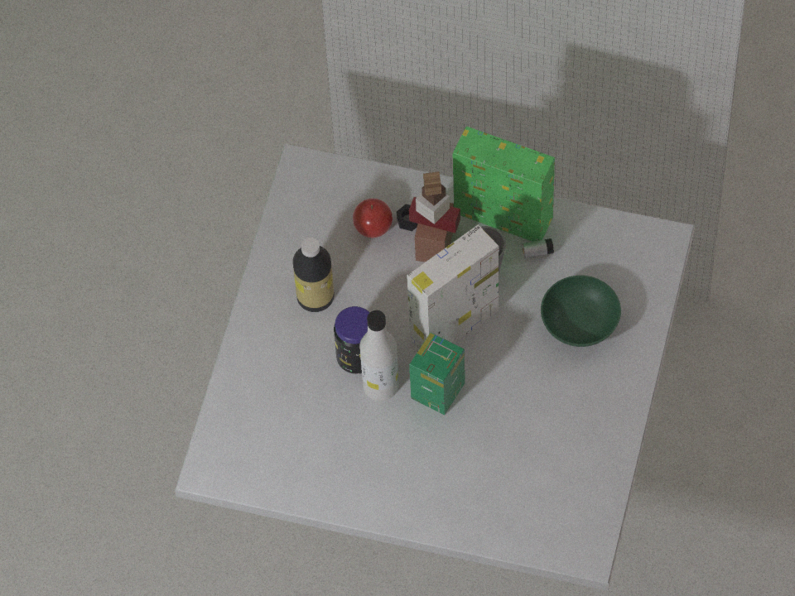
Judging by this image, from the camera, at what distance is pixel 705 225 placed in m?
5.965

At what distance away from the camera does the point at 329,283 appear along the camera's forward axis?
5.278 meters

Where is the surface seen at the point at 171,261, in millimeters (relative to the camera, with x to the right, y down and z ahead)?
(-452, -74, 6288)

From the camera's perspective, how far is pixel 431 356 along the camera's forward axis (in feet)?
16.890

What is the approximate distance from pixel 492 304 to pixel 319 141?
122.0 cm

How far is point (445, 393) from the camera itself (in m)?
5.170

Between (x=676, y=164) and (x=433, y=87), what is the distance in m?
0.469

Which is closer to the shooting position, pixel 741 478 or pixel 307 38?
pixel 741 478

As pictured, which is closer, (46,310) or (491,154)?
(491,154)

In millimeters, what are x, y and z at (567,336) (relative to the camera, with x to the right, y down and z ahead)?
(286, 65, 5291)

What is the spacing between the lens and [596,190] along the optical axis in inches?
234.42

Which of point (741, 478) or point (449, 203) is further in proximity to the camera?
point (741, 478)

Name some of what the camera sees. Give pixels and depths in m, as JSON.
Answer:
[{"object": "box", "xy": [503, 185], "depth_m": 5.268}, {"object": "bowl", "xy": [580, 310], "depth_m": 5.316}]

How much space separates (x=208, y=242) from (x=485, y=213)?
107.3 cm

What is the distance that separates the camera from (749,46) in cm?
650.0

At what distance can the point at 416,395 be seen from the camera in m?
5.226

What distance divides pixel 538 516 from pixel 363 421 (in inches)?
13.23

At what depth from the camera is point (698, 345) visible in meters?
6.162
